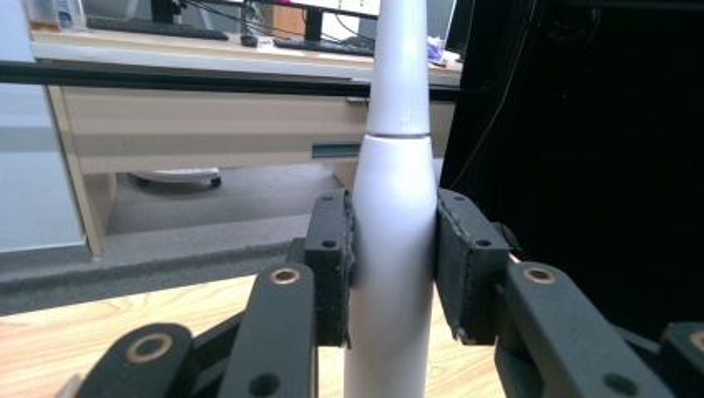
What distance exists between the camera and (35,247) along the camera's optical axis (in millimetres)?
1143

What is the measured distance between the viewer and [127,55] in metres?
0.98

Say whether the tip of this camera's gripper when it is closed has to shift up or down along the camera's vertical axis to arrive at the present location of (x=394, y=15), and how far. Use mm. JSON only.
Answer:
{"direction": "up", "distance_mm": 52}

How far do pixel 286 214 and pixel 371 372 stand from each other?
5.014 feet

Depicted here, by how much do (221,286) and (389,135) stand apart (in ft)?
1.20

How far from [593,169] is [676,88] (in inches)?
10.42

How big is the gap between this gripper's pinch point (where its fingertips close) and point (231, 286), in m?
0.34

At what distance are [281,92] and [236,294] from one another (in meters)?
0.66

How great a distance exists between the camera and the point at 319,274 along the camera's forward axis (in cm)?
7.5

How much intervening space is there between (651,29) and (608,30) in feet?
0.38

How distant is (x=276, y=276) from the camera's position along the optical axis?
0.07 m

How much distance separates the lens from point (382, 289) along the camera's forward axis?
0.09 m

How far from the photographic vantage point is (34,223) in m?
1.10

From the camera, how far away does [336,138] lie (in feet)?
4.56

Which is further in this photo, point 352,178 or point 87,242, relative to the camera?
point 352,178

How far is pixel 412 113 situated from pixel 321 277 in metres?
0.05

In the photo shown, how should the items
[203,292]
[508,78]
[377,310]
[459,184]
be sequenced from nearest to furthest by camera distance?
[377,310]
[203,292]
[508,78]
[459,184]

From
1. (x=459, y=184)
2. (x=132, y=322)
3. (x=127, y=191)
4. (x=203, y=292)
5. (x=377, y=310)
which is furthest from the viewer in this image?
(x=127, y=191)

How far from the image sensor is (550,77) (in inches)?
43.19

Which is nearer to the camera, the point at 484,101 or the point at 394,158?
the point at 394,158

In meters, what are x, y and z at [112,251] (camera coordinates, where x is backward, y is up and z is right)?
(-1.255, -0.187, -0.839)

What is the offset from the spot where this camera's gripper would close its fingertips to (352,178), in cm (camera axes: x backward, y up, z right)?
(-172.4, 10.8, 0.1)

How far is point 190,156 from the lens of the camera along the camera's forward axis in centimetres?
121.7

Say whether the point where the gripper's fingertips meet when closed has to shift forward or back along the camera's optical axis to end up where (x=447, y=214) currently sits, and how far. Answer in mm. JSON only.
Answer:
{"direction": "back", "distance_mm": 22}

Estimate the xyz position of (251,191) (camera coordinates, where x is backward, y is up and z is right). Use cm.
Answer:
(-175.8, 3.2, -48.4)

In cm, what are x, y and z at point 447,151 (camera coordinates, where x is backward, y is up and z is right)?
(-131.6, 17.0, 35.5)
